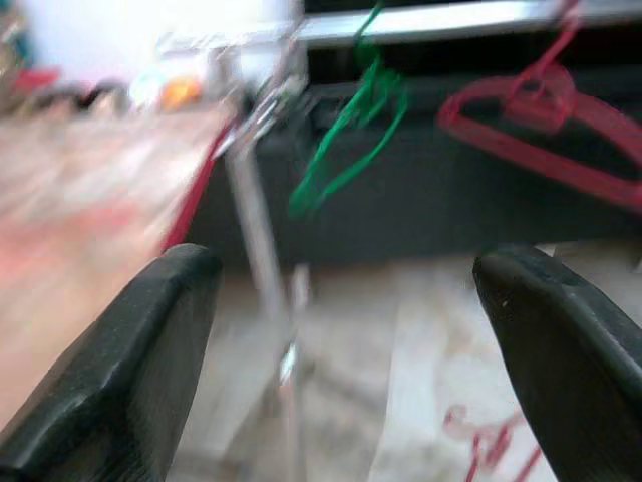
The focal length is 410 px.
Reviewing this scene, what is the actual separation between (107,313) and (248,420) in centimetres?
96.6

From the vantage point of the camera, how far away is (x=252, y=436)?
90.2 cm

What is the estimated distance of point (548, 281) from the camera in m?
0.075

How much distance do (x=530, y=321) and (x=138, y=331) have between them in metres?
0.070

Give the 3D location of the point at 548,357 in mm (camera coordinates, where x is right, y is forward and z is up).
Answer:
(40, 74, -21)

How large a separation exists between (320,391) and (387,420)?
0.173m

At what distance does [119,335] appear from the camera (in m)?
0.061

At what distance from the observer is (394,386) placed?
991 millimetres

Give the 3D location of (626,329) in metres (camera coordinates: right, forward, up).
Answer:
(0.046, 0.063, -0.014)

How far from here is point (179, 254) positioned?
3.50 inches

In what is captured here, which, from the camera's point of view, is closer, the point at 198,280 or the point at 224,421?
the point at 198,280

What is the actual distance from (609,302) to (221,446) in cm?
97.0

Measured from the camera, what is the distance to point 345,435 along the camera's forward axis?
90.0 cm

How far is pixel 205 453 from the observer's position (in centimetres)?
87.1

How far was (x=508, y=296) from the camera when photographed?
8.7 centimetres

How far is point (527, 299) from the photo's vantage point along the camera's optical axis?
0.079 metres

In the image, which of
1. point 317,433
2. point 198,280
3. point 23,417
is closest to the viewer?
point 23,417

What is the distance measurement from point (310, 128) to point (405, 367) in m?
0.633

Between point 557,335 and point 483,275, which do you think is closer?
point 557,335

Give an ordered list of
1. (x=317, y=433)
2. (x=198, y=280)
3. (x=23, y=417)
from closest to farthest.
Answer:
(x=23, y=417)
(x=198, y=280)
(x=317, y=433)

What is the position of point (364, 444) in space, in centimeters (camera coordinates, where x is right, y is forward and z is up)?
(7.9, 88.3, -44.5)

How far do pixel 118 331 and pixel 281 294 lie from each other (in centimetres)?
66.3
